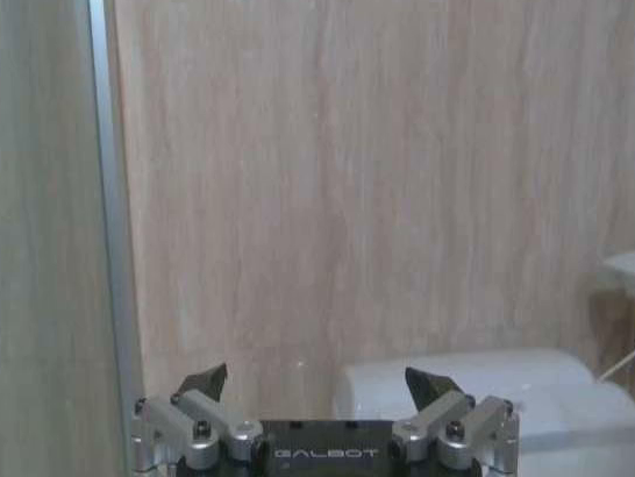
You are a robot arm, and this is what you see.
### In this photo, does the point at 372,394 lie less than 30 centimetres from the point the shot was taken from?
Nope

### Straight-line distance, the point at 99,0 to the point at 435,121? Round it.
~59 centimetres

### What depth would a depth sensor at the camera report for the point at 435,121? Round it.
~72 centimetres

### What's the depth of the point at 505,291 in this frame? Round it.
~77 centimetres

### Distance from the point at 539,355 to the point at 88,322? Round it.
~78 centimetres

